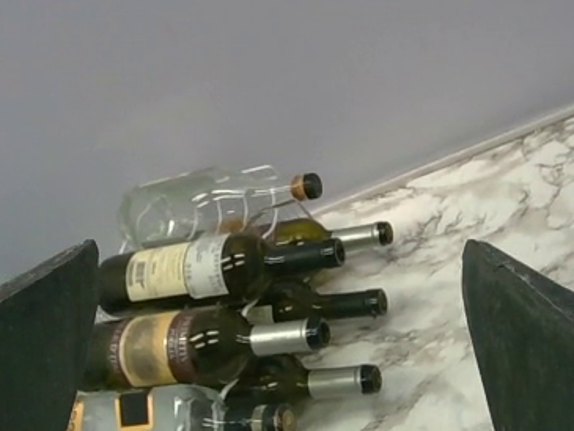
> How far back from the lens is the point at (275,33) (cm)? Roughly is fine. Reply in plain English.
Relative to the camera, the point at (275,33) sits at a depth of 68 cm.
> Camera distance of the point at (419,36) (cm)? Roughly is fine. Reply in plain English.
From where the picture was taken, the point at (419,36) is about 69 cm away.
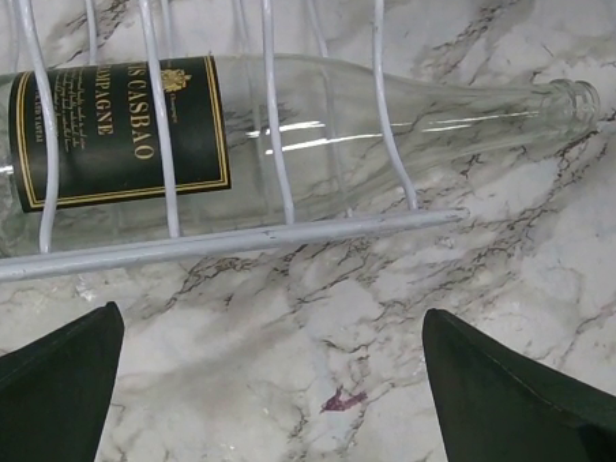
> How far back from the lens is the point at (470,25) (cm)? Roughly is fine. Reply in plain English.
Relative to the camera, the point at (470,25) sits at a depth of 32 cm.
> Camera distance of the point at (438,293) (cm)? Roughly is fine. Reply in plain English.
From where the picture was taken, the point at (438,293) is about 32 cm away.
